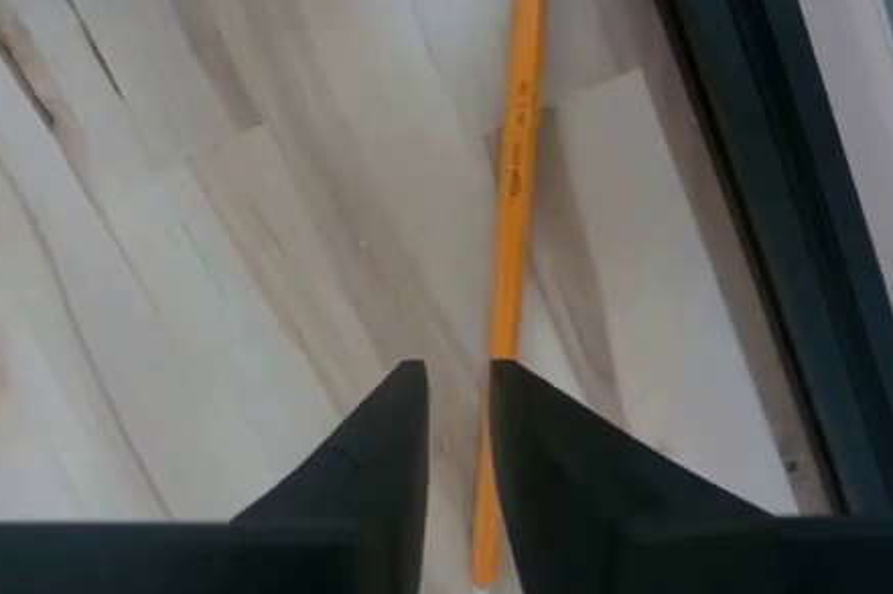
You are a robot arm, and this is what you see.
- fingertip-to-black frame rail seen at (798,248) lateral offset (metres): 0.081 to the right
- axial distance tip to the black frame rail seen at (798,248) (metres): 0.046
